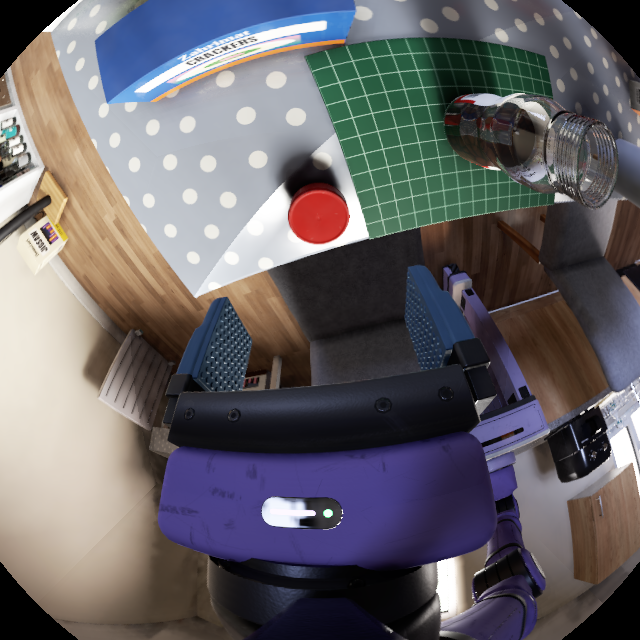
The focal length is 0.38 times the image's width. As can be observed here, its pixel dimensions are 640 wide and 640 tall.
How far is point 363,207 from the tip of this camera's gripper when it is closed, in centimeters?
16.9

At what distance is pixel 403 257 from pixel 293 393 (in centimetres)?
61.4

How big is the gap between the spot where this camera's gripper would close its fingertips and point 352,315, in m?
0.631

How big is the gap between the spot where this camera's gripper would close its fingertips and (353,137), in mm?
184

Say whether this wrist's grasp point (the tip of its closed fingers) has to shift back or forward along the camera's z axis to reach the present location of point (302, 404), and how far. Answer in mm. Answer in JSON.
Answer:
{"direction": "back", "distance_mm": 67}

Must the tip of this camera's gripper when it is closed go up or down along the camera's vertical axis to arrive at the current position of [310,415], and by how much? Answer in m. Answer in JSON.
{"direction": "down", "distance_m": 0.033}

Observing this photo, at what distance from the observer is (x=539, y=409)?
512 mm

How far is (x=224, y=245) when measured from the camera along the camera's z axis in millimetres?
275

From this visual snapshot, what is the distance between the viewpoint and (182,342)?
5.194 ft

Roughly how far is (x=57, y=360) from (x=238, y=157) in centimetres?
182.1

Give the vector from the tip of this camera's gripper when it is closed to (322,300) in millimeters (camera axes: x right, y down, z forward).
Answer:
(7, -51, 578)

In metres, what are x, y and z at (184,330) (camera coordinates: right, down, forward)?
(-0.937, 0.073, 1.490)

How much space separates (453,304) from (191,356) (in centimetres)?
11.3

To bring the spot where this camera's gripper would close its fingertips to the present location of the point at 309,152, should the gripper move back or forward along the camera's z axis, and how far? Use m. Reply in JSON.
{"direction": "forward", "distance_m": 0.070}

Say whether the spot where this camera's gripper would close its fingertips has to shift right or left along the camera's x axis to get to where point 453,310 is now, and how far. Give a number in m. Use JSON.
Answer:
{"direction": "right", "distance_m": 0.052}

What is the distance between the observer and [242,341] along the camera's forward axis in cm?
13.4

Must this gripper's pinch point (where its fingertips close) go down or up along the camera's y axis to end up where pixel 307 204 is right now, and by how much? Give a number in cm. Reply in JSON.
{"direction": "up", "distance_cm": 10.7}

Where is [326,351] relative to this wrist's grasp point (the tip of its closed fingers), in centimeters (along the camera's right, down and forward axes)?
(2.2, 11.1, 66.6)

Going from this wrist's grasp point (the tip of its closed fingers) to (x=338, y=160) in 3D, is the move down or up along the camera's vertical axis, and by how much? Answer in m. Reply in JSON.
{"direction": "up", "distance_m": 0.155}

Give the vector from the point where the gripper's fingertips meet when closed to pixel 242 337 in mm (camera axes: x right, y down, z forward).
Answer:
(-45, 17, 5)
